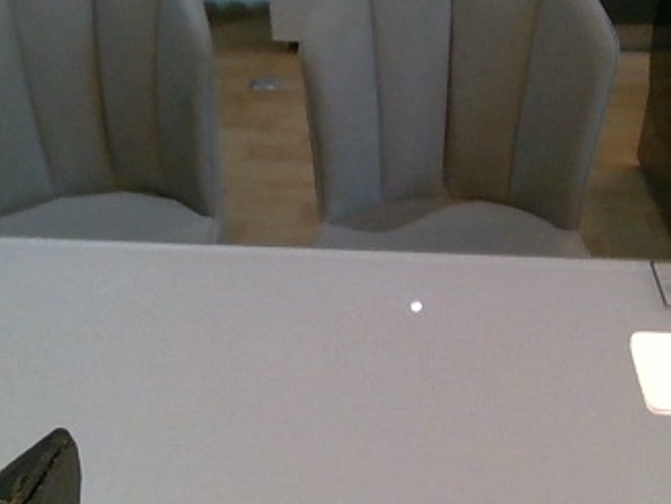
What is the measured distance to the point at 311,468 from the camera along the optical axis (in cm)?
56.9

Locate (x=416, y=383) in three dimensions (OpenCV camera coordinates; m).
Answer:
(0.064, 0.105, 0.646)

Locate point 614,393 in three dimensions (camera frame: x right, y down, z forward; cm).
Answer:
(21.8, 11.1, 63.2)

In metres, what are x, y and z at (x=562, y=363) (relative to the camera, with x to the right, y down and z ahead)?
(0.186, 0.091, 0.665)

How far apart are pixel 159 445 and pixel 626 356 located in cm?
38.1

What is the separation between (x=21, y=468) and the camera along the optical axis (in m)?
0.088

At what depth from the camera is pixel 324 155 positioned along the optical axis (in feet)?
4.149

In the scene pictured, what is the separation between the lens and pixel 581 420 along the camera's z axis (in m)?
0.607

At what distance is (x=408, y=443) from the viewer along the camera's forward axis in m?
0.588

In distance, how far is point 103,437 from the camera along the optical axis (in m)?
0.601

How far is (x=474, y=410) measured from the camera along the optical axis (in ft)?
2.028

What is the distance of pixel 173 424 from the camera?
611mm

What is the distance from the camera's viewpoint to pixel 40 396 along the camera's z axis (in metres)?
0.643
